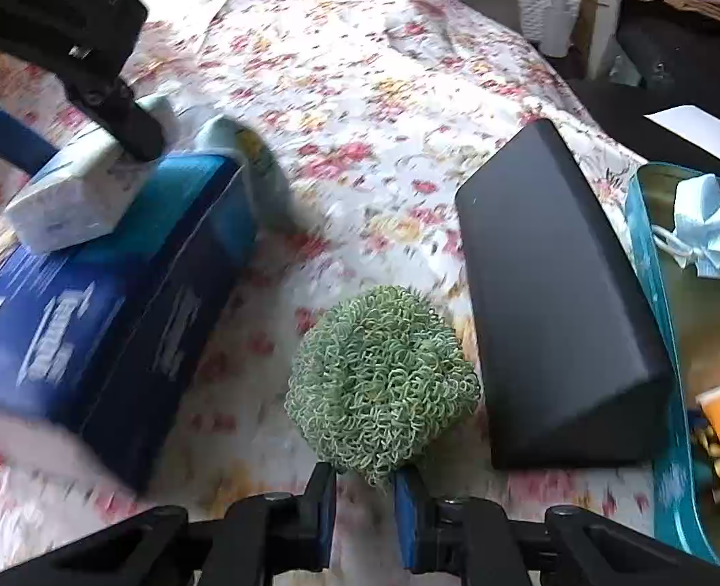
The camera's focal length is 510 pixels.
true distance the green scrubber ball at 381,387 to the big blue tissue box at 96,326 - 96 millimetres
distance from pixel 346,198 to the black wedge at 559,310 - 158 millimetres
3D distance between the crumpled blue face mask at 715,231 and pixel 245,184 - 252 millimetres
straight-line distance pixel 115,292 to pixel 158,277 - 18 millimetres
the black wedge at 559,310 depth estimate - 166 millimetres
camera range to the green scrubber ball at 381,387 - 133 millimetres
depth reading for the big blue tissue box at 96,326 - 151 millimetres
